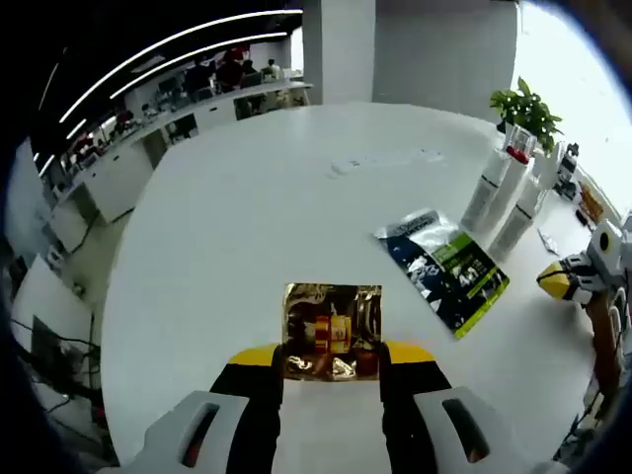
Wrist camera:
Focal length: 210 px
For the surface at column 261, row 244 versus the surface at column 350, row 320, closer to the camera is the surface at column 350, row 320.
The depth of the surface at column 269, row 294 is 19 cm.
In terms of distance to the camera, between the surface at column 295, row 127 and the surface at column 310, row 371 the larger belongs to the surface at column 295, row 127.
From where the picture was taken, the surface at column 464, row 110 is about 156 cm away.
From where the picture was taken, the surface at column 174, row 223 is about 28 cm away.
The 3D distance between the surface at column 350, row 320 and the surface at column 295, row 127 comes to 63 cm.
